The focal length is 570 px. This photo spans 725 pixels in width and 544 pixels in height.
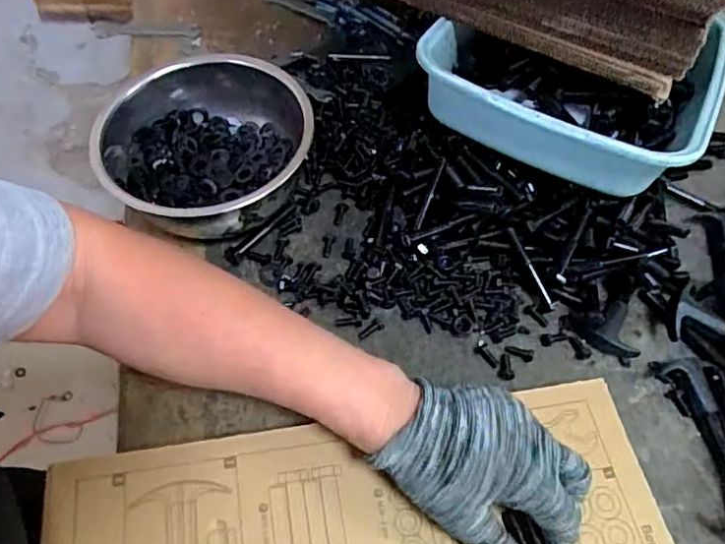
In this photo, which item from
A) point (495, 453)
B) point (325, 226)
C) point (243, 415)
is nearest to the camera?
point (495, 453)

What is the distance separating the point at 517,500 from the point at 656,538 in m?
0.126

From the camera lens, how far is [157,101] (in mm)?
510

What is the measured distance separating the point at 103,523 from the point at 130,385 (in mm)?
96

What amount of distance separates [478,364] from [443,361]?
27 millimetres

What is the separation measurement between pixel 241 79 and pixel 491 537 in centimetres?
40.2

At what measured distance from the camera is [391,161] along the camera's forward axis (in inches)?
19.80

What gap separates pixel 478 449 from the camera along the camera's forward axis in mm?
318

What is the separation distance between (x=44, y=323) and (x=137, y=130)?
0.222m

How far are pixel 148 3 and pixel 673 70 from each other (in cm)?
57.3

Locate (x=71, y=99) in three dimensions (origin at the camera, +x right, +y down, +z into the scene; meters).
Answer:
(-0.460, -0.272, 0.887)

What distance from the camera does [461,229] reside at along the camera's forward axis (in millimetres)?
470

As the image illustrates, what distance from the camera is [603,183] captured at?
46.0cm

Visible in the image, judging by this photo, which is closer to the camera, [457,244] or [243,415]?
[243,415]

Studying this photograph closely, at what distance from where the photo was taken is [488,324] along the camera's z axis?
0.449 metres

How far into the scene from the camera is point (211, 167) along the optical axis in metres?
0.480

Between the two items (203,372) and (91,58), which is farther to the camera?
(91,58)

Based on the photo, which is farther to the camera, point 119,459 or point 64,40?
point 64,40

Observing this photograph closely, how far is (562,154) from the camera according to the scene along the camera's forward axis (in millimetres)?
447

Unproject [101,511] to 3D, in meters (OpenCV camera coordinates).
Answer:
(-0.156, 0.143, 0.335)

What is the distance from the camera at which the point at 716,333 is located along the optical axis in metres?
0.450

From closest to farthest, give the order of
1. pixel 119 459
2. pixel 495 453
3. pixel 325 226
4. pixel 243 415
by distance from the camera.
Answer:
pixel 495 453 → pixel 119 459 → pixel 243 415 → pixel 325 226

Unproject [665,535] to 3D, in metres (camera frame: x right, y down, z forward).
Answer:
(0.195, 0.170, 0.368)
